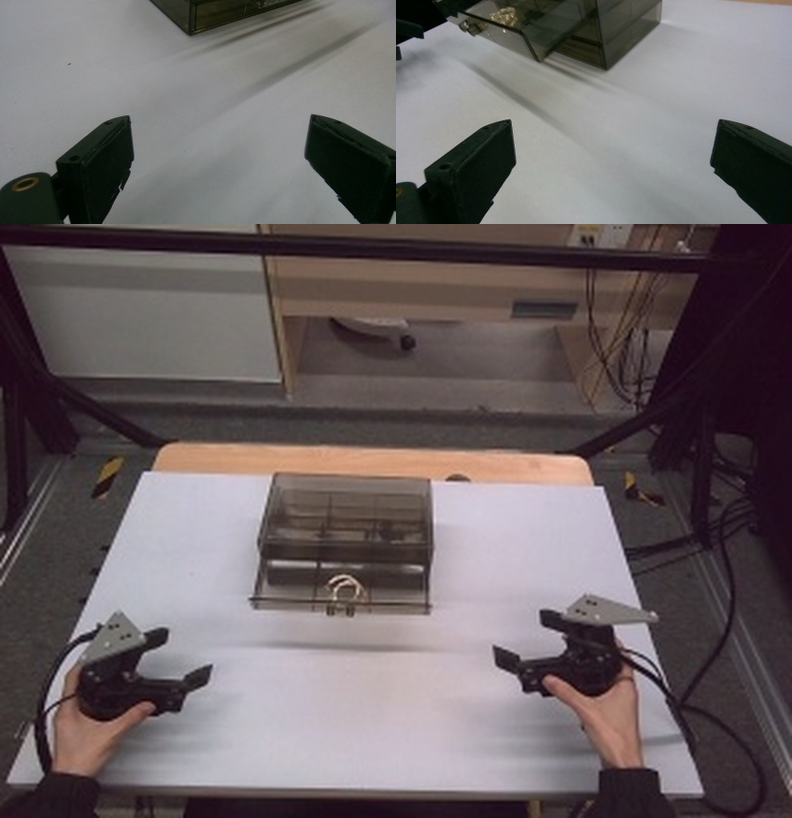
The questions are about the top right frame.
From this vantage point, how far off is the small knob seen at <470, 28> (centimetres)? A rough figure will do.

The small knob seen at <470, 28> appears at a camera distance of 22 cm.

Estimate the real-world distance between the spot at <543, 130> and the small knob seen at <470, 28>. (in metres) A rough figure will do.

A string stretched from the spot at <543, 130> to the small knob seen at <470, 28> would measure 0.13 m.

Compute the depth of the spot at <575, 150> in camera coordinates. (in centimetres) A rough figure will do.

Seen from the camera, the spot at <575, 150> lies at a depth of 19 cm.

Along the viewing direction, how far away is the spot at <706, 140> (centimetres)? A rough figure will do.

The camera sees the spot at <706, 140> at a depth of 17 cm.

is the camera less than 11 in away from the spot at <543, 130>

Yes.

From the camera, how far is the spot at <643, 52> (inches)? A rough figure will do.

From the viewpoint of this photo, the spot at <643, 52> is 11 in away.

